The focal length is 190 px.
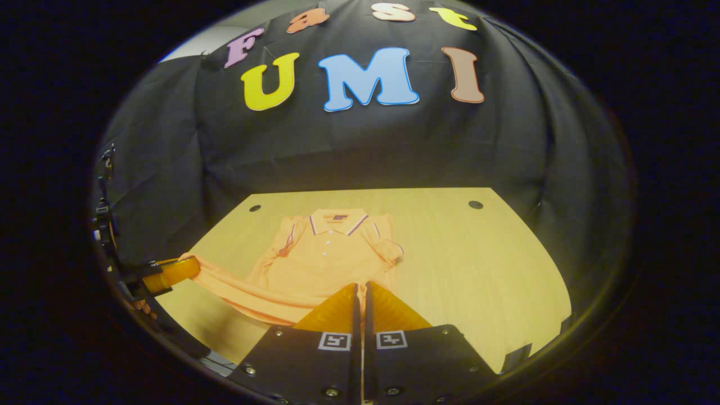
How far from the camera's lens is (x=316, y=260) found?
1.276 ft

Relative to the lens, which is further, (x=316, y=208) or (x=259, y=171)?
(x=259, y=171)

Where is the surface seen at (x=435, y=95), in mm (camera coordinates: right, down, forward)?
(264, -444, 474)

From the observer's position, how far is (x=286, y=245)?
16.00 inches

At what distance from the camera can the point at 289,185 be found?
2.442 feet

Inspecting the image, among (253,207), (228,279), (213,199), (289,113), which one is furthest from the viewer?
(213,199)

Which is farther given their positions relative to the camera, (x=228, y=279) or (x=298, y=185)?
(x=298, y=185)

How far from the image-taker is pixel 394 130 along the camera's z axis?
1.887 ft

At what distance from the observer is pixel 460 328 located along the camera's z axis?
0.663ft

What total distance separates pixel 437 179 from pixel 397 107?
0.342 metres

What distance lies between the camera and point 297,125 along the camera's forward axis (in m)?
0.606

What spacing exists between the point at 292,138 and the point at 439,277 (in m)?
0.716

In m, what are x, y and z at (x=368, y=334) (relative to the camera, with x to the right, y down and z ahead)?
(0.004, 0.075, 0.070)

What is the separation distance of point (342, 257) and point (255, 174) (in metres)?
0.646

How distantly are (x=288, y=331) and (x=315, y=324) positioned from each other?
2.0 cm

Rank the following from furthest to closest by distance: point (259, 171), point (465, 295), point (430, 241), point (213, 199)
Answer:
1. point (213, 199)
2. point (259, 171)
3. point (430, 241)
4. point (465, 295)

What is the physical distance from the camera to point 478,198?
55.0 cm

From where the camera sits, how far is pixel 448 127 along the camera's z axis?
53.2 centimetres

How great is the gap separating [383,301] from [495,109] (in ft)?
2.549

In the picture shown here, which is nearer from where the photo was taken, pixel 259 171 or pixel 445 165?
pixel 445 165

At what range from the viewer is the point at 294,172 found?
708 mm

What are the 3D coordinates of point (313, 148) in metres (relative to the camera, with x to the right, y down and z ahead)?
(-0.182, -0.260, 0.648)

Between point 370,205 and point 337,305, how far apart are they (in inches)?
19.56
